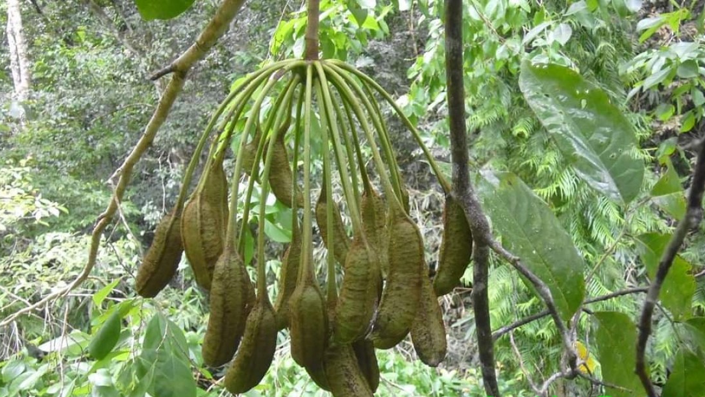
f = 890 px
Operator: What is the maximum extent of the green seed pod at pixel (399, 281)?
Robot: 5.4 cm
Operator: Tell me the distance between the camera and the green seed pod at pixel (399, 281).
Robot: 35.8 cm
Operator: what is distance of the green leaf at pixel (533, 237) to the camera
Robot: 38.1 cm
